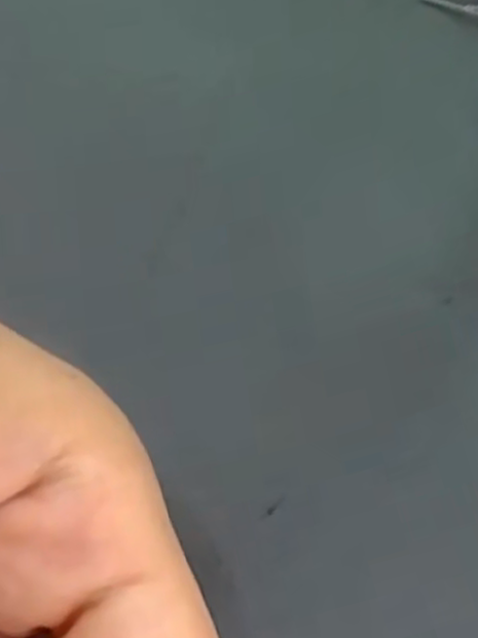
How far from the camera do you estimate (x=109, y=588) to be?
0.08m

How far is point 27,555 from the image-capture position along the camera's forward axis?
0.275 feet

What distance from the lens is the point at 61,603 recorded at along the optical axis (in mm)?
83

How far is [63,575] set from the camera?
83 mm

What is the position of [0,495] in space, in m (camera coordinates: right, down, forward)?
(-0.027, 0.020, 0.084)

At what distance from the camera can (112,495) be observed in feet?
0.28

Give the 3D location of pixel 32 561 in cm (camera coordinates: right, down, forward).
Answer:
(-2.3, 2.7, 8.4)

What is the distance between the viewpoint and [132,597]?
0.269 feet

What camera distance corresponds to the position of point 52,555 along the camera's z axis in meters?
0.08

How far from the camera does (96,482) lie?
0.09 meters

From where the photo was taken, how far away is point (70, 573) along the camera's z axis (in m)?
0.08
